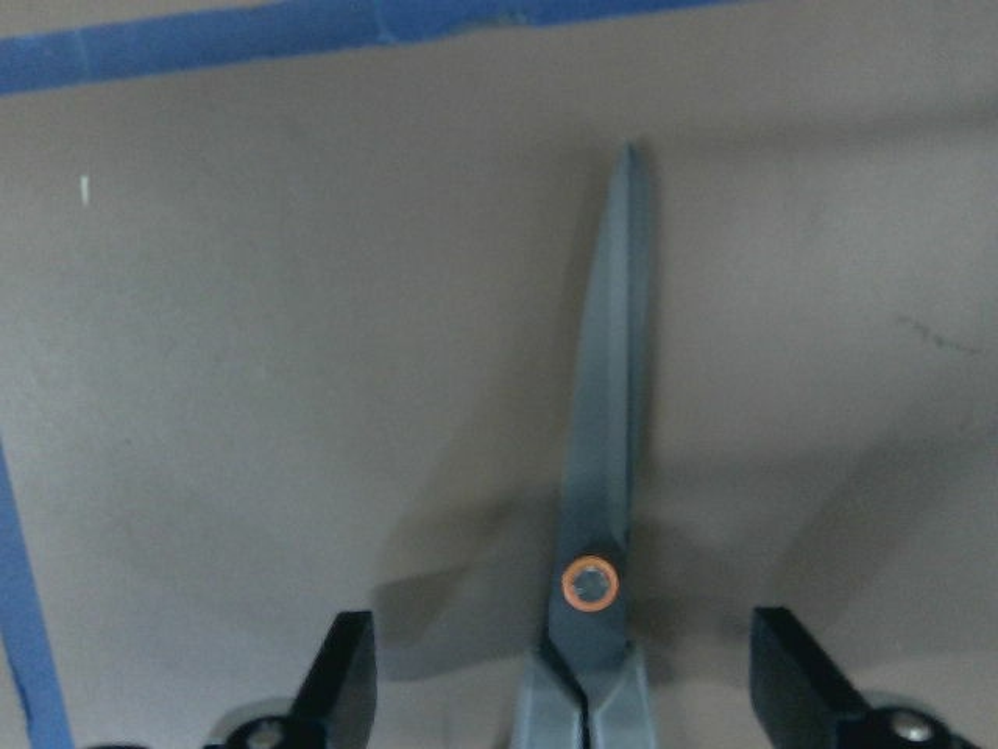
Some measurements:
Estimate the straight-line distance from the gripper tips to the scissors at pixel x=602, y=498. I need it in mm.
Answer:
40 mm
